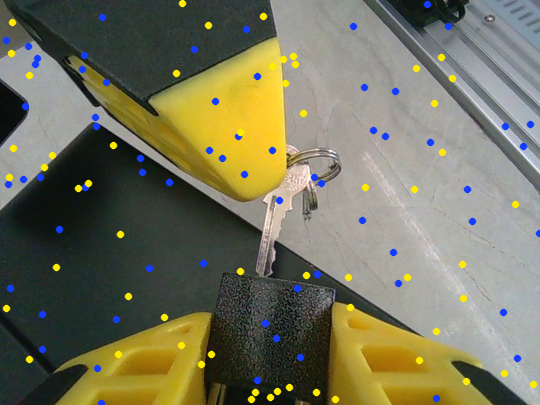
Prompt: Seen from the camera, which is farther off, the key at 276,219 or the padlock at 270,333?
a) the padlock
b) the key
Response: b)

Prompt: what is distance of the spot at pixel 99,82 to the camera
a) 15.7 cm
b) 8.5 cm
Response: b)

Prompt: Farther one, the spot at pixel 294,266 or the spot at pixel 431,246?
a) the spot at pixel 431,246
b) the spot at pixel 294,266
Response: a)

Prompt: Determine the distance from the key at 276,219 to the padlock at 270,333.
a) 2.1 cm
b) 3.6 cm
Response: b)

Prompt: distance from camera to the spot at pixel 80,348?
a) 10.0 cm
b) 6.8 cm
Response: a)

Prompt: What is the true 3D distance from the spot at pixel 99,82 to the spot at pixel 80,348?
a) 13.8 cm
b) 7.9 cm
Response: b)

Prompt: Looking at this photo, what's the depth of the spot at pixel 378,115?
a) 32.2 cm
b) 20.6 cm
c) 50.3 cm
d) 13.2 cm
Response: a)

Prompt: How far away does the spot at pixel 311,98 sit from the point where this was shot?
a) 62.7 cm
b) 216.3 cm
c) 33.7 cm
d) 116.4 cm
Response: c)

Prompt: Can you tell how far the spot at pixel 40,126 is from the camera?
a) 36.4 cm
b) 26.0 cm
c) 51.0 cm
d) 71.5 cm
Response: a)

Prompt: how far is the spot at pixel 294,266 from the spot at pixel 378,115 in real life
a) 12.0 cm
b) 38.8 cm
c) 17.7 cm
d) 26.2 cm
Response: d)

